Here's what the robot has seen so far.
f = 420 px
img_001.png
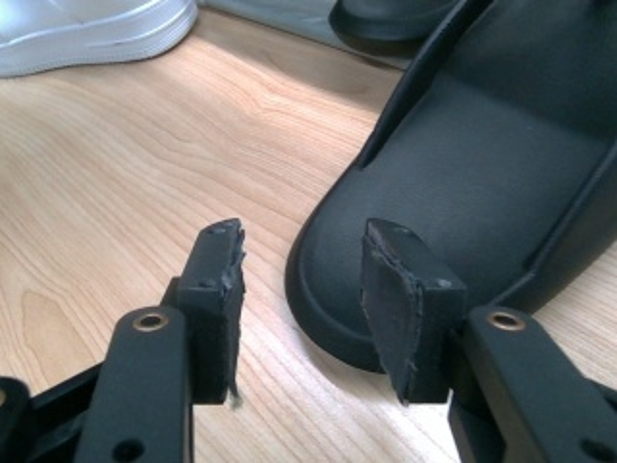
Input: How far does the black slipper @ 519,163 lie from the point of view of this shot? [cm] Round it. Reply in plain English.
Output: Maybe 18 centimetres.
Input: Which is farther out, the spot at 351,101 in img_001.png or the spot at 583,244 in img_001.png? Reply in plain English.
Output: That would be the spot at 351,101 in img_001.png.
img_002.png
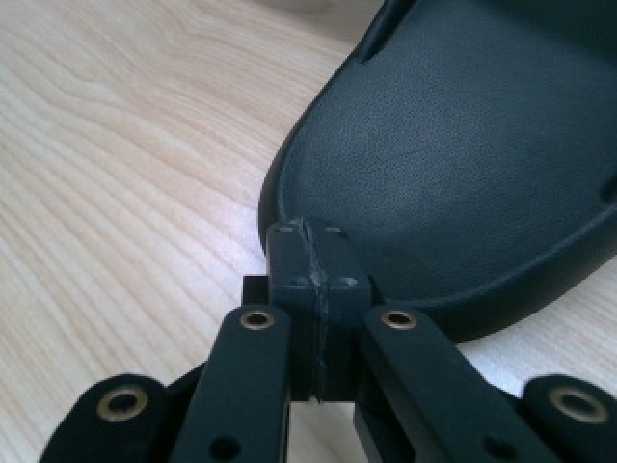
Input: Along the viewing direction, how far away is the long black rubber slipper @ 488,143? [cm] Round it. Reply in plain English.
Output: Estimated at 10 centimetres.
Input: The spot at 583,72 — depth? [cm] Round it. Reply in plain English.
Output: About 10 centimetres from the camera.
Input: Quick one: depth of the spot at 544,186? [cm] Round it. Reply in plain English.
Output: About 10 centimetres from the camera.
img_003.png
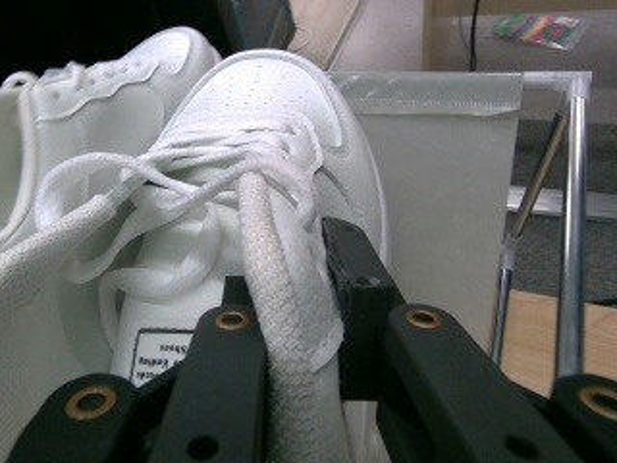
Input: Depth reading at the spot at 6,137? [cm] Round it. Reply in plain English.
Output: The depth is 22 centimetres.
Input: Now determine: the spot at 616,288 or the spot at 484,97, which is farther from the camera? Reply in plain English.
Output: The spot at 616,288 is more distant.
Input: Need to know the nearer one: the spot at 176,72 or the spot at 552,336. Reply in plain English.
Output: The closer one is the spot at 176,72.
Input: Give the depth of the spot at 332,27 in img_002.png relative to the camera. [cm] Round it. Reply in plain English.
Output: Roughly 19 centimetres from the viewpoint.
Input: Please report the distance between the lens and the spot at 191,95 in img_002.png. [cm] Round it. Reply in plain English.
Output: The camera is 18 centimetres from the spot at 191,95 in img_002.png.
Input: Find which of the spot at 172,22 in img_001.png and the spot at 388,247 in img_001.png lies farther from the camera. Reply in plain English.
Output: The spot at 172,22 in img_001.png, I'd say.
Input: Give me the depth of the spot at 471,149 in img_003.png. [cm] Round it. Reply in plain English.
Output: 26 centimetres from the camera.
